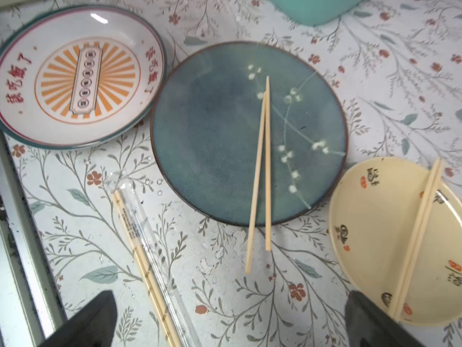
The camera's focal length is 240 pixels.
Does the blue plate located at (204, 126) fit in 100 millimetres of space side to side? no
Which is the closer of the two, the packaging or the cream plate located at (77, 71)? packaging
